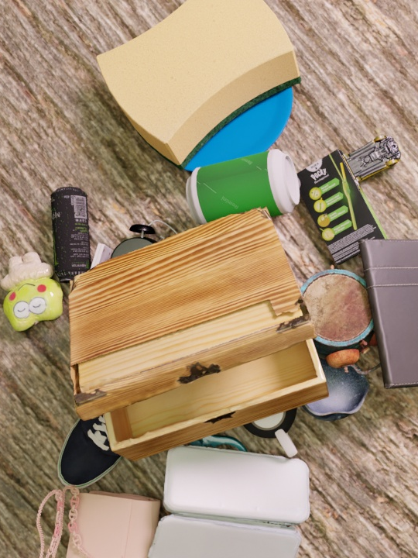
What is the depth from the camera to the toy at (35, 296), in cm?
104.2
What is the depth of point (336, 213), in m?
1.028
